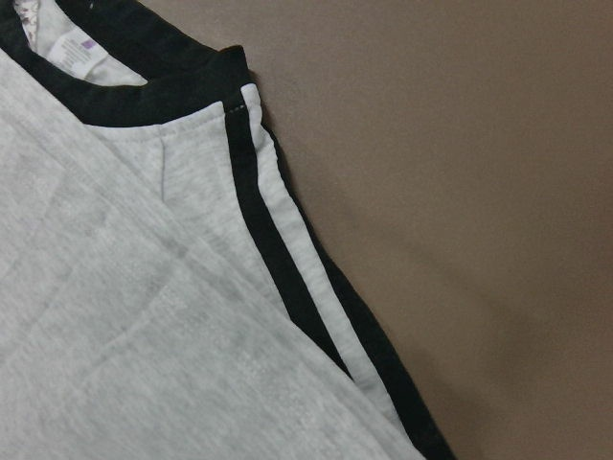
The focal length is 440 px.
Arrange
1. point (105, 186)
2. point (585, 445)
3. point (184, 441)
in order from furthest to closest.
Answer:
point (105, 186) → point (184, 441) → point (585, 445)

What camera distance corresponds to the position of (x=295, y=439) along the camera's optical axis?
0.567 feet

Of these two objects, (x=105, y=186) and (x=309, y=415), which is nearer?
(x=309, y=415)

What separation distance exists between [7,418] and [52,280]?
63mm

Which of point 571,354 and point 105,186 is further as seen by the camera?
point 105,186

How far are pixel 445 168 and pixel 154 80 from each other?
0.461 feet

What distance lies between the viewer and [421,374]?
0.17 meters

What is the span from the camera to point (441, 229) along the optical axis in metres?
0.18

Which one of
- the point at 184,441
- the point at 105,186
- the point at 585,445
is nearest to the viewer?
the point at 585,445

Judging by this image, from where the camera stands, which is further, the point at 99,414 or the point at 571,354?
the point at 99,414

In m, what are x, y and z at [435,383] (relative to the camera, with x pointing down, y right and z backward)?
(0.060, 0.049, -0.171)

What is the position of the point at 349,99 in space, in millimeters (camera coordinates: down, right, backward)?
(-57, 18, -196)

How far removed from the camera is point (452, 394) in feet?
0.56

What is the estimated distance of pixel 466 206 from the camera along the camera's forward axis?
18.0 cm

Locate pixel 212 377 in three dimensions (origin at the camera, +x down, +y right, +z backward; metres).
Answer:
(0.061, -0.039, -0.182)

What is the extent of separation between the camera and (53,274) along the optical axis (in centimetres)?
20.3

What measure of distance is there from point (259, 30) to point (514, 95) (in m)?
0.12

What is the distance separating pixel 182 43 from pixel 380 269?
14.2 centimetres

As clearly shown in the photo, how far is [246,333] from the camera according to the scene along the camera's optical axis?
183 millimetres

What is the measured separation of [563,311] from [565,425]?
0.04 m

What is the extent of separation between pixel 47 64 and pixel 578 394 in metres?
0.28

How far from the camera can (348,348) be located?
0.581ft

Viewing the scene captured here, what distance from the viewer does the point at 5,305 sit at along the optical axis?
8.08 inches
